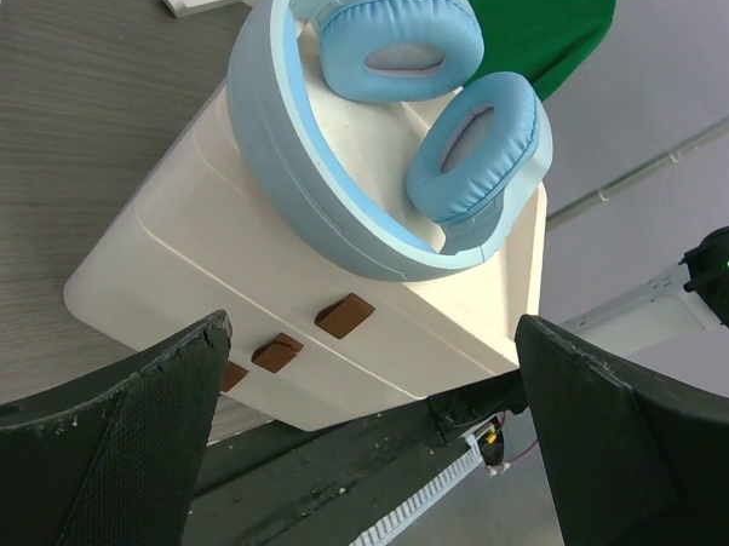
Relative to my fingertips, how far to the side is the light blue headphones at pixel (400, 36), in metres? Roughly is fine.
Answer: That's 0.01 metres to the right.
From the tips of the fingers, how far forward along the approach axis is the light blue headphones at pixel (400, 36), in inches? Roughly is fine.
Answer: 7 inches or so.
